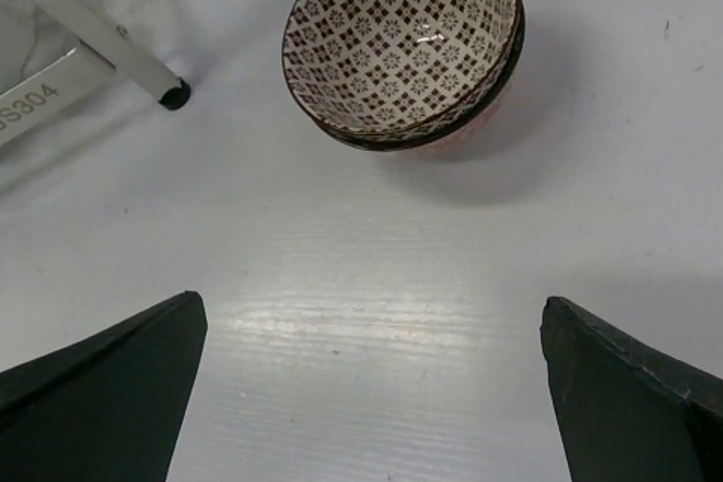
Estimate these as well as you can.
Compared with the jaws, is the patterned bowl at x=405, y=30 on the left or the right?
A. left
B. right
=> B. right
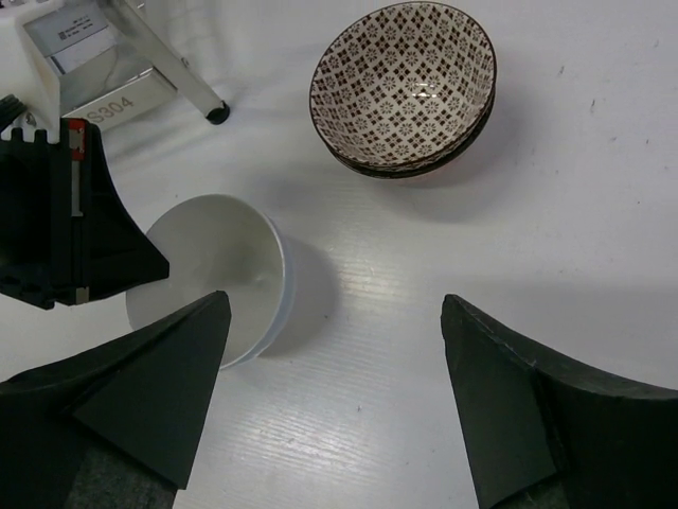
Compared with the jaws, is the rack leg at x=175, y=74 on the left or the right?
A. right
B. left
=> B. left
